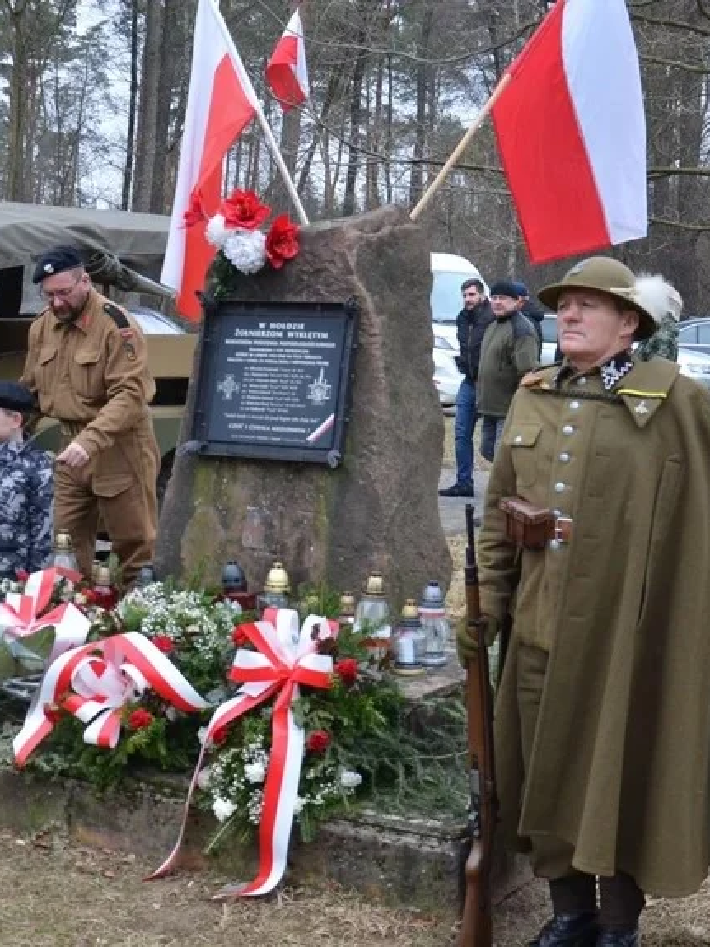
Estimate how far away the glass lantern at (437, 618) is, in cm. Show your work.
Endpoints: (431, 580), (439, 666)
Physical size ≈ 28.0 cm
Size in the image = √((439 - 431)² + (666 - 580)²) = 86 px
Focal length ≈ 1710 px
Depth = focal length × physical size / size in the image = 1710 × 28.0 / 86 = 556.7 cm
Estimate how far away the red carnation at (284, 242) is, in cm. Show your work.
Endpoints: (280, 215), (280, 269)
Physical size ≈ 18.8 cm
Size in the image = 269 - 215 = 54 px
Depth = focal length × physical size / size in the image = 1710 × 18.8 / 54 = 595.3 cm
